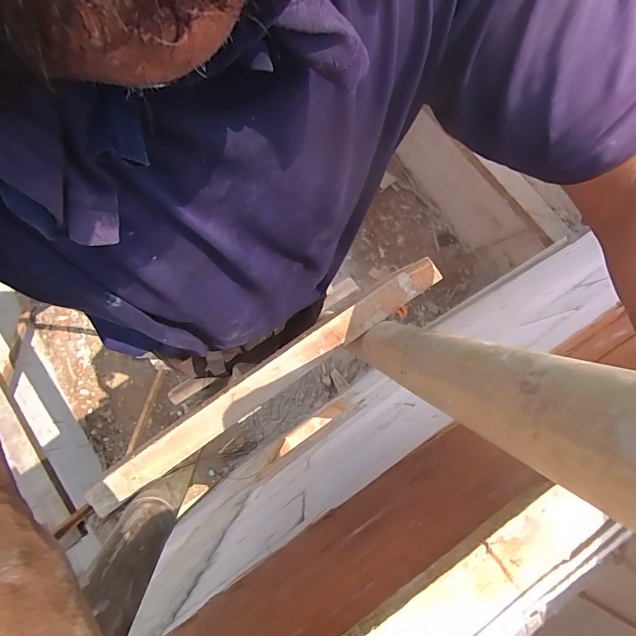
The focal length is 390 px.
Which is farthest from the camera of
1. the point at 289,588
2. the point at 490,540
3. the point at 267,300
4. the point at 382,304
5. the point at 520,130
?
the point at 382,304

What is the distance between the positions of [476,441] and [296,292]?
257 mm

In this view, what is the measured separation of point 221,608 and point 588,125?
526 millimetres

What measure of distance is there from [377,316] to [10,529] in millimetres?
387

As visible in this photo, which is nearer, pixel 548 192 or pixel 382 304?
pixel 382 304

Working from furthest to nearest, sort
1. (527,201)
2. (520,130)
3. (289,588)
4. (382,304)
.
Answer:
(527,201) > (382,304) > (289,588) > (520,130)

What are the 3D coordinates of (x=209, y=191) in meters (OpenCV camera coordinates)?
(-0.063, -0.073, 0.227)

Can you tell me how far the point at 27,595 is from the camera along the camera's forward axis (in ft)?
0.58

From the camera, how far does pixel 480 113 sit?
25.9cm

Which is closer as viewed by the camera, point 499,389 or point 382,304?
point 499,389

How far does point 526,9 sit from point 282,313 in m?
0.39

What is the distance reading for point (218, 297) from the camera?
0.33m

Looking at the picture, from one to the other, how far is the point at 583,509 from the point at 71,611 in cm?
25.7

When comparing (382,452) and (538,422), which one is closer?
(538,422)

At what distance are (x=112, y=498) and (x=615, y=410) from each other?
0.49m

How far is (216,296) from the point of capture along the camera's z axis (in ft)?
1.06

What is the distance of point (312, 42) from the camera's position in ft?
0.51

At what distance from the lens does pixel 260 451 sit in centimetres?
251.0

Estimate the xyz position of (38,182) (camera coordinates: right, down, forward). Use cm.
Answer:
(-8.2, -4.0, 11.5)

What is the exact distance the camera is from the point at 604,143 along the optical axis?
22.6 centimetres

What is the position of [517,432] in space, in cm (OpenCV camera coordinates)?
(9.7, 5.6, 19.0)

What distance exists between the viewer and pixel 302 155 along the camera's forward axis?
239mm

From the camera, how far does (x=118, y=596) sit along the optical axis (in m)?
0.29
